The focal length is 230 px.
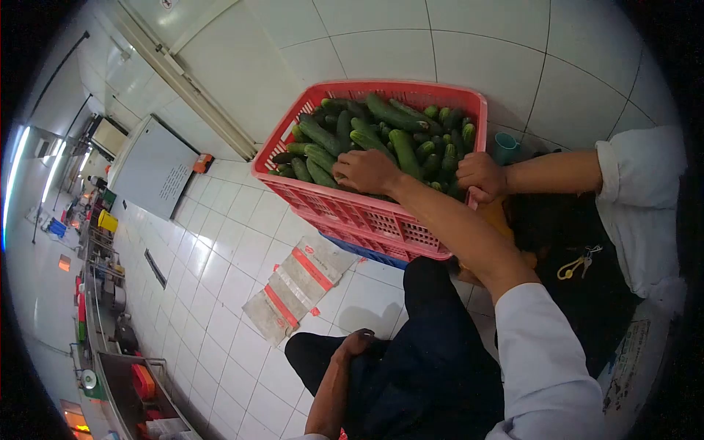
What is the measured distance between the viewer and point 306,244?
131.9cm

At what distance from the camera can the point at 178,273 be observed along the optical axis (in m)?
1.64

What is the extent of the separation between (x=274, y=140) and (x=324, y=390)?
71.8cm

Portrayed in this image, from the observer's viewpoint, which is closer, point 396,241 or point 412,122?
point 412,122

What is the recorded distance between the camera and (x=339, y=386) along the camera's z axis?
1.425ft

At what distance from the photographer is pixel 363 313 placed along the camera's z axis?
1047 mm

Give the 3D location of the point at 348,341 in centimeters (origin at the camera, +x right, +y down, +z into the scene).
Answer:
(-0.9, 34.3, 59.6)

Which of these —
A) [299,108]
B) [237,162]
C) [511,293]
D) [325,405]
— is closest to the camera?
[511,293]

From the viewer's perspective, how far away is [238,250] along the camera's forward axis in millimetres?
1458

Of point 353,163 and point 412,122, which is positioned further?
point 412,122

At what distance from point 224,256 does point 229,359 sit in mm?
764

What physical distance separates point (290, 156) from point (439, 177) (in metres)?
0.49

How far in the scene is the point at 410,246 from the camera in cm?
62.3

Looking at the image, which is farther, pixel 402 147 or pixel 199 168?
pixel 199 168

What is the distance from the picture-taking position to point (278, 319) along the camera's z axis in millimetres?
1167

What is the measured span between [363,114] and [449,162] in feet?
0.96

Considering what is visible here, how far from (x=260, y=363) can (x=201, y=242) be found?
116.8 centimetres

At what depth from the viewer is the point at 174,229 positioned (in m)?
1.93

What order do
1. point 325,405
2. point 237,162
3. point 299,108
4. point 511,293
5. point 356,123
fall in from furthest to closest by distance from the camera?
point 237,162, point 299,108, point 356,123, point 325,405, point 511,293

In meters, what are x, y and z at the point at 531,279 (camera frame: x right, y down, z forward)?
(0.256, 0.078, 0.237)

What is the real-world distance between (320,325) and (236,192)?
4.163 ft

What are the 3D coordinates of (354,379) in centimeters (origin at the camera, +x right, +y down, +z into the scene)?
(0.7, 37.9, 45.6)

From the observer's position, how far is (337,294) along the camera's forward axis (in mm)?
1129
